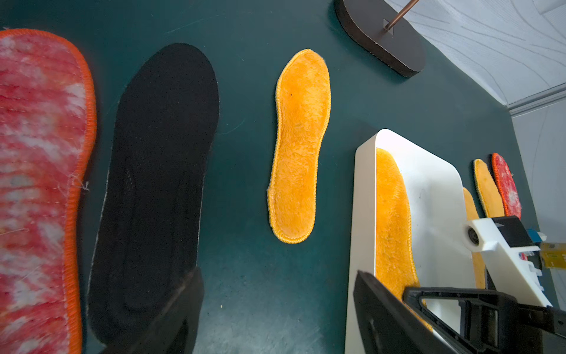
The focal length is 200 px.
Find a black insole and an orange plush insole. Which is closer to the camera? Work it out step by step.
Black insole: pixel (146, 248), depth ≈ 14.7 cm
Orange plush insole: pixel (303, 84), depth ≈ 25.2 cm
Depths: 14.7 < 25.2
Answer: black insole
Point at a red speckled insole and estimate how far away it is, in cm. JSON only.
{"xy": [48, 112], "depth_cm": 14.2}
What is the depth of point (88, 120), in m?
0.15
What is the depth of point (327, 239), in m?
0.22
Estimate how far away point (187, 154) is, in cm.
17.6
